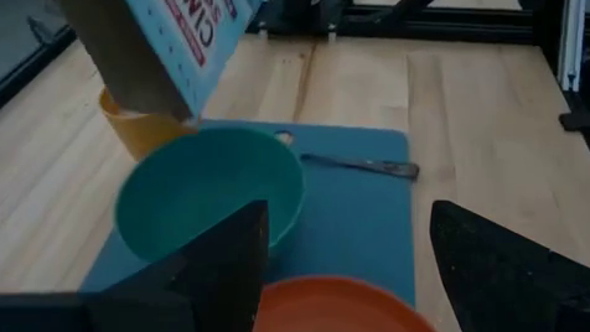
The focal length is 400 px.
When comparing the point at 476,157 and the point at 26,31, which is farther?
the point at 26,31

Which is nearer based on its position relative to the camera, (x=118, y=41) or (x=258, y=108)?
(x=118, y=41)

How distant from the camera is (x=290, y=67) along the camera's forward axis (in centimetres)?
57.0

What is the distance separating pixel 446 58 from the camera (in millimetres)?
560

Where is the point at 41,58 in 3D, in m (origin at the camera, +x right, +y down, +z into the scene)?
(-0.376, -0.160, 0.610)

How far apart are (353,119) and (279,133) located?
0.092m

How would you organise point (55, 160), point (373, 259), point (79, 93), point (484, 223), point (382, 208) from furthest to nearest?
point (79, 93), point (55, 160), point (382, 208), point (373, 259), point (484, 223)

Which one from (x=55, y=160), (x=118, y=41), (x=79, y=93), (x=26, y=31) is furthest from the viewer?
(x=26, y=31)

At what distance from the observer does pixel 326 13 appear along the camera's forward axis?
2.002 feet

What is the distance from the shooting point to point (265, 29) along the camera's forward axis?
619 millimetres

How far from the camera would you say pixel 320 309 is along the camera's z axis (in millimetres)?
310

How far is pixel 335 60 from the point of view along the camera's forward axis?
0.576 meters

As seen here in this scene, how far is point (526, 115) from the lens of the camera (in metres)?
0.468

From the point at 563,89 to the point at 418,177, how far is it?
26.1 cm

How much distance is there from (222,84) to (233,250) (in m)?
0.499

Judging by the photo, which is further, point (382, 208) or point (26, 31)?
point (26, 31)

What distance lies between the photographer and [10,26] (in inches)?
105.22

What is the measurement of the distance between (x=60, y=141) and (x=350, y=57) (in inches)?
15.48

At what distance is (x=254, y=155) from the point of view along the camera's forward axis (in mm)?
379

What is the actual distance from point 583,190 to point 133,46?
0.424 meters

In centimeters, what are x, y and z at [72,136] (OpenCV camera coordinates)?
(-26.8, -3.6, 49.9)

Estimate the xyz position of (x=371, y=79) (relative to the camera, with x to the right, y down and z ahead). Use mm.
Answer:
(104, -118, 539)
